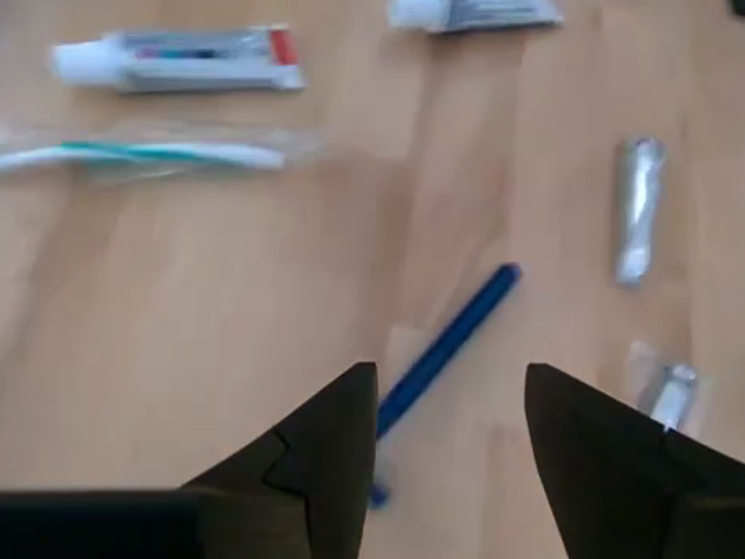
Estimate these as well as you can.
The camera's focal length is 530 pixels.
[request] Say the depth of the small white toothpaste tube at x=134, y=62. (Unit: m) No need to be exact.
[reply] 0.22 m
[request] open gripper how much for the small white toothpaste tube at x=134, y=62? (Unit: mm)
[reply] 25 mm
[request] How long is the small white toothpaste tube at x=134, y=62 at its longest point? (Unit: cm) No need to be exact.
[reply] 10 cm
